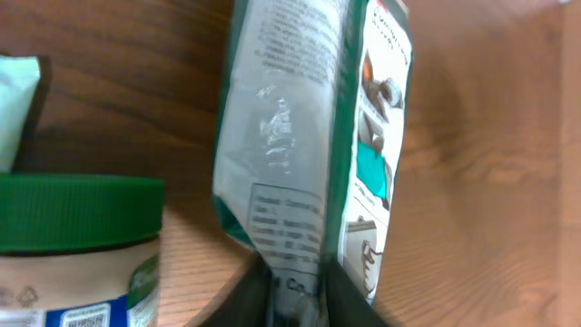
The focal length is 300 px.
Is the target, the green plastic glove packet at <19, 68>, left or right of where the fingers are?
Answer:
left
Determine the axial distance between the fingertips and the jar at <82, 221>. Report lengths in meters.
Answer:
0.009m
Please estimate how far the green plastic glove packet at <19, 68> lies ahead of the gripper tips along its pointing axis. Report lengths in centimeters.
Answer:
6.4cm
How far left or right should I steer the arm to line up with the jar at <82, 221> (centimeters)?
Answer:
left by 7.0cm
